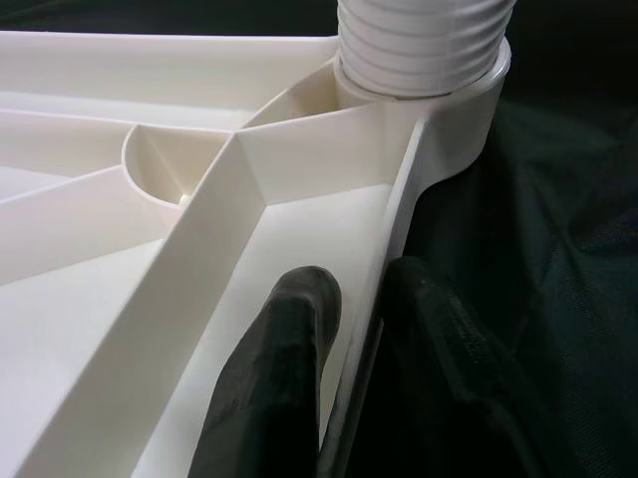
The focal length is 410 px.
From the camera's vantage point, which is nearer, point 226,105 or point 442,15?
point 442,15

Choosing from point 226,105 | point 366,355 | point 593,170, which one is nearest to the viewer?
point 366,355

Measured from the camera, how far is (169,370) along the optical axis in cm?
11.5

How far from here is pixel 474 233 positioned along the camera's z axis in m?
0.12

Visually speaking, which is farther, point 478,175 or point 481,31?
point 478,175

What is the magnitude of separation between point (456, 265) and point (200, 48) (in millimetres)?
125

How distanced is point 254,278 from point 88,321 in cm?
6.0

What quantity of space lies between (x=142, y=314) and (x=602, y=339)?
4.40 inches

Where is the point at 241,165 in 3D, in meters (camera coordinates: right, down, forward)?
(-0.028, -0.026, 0.138)

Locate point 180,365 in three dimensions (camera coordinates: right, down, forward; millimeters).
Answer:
(-42, 37, 119)

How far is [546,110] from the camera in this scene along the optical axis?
0.14 m

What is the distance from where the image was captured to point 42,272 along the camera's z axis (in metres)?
0.15

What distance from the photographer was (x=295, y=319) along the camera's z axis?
2.72 inches

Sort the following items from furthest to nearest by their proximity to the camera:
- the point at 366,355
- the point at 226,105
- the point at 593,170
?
the point at 226,105
the point at 593,170
the point at 366,355

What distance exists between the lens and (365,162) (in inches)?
5.51

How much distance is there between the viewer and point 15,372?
131mm

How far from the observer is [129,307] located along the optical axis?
0.10 meters

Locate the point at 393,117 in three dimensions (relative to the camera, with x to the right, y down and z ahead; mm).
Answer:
(21, -38, 121)

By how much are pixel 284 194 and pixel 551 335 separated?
0.321ft

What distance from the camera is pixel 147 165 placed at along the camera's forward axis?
14.0cm

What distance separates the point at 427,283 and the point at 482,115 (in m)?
0.07

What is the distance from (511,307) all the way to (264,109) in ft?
0.33

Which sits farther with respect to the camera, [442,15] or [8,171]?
[8,171]
